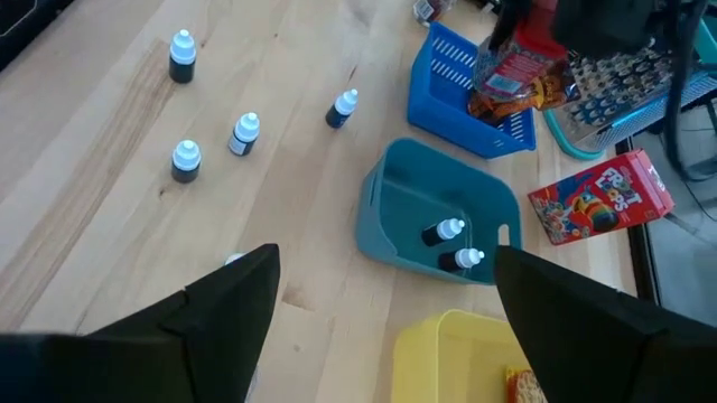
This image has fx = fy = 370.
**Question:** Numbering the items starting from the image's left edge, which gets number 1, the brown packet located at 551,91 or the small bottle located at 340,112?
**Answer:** the small bottle

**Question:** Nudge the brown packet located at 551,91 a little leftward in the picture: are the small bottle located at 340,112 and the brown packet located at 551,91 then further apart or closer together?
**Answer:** closer together

